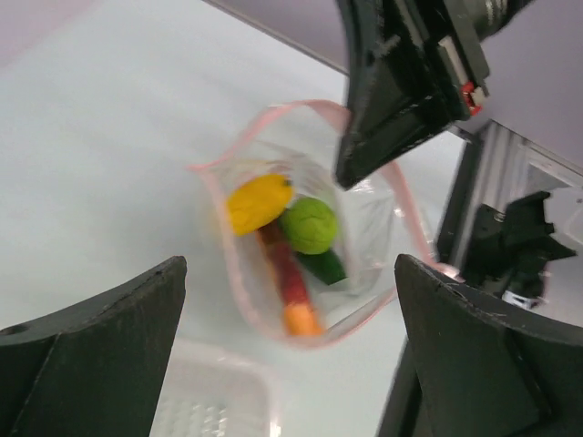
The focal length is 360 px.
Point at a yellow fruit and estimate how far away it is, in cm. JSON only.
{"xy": [258, 202], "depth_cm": 37.7}
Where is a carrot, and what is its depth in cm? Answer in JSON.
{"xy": [301, 319], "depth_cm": 29.4}
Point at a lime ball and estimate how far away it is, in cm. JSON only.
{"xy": [310, 225], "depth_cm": 42.7}
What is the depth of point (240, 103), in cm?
59.5
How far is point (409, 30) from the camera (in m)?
0.20
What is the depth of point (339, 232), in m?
0.45
